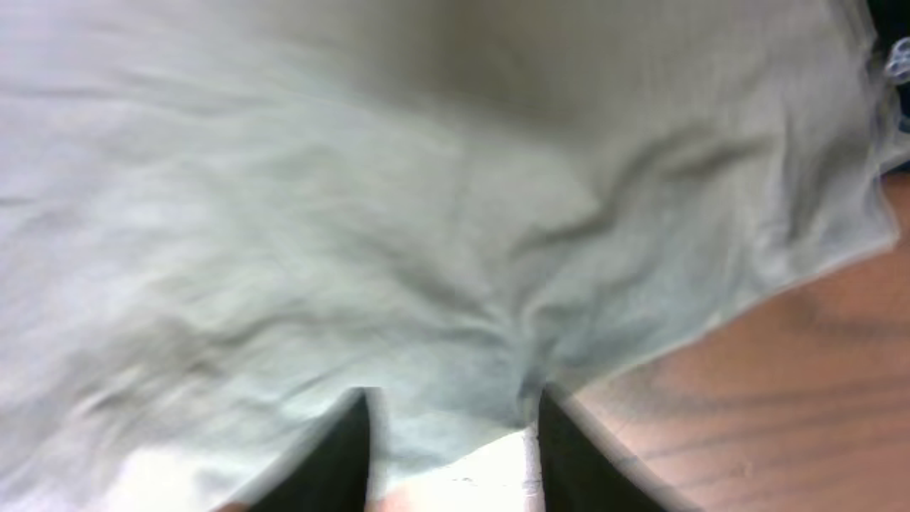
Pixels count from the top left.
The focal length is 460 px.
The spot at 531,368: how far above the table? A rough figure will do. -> It's 0 inches up.
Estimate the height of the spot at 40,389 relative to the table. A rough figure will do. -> It's 1 inch up.
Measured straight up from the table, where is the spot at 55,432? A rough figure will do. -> It's 1 inch up.
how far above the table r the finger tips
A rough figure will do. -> I'd estimate 4 inches.
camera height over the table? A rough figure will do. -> The camera is at 8 inches.
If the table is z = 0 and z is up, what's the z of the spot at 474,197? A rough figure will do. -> It's 0 inches up.
